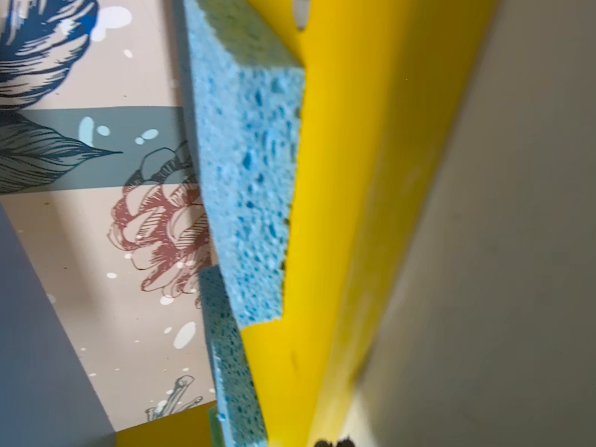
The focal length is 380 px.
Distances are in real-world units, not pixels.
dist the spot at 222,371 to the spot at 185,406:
64 centimetres
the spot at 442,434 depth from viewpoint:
7 centimetres
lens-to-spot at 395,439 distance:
9 centimetres
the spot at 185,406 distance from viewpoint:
76 centimetres
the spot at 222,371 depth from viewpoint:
21 centimetres
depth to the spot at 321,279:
9 centimetres
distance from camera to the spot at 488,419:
6 centimetres
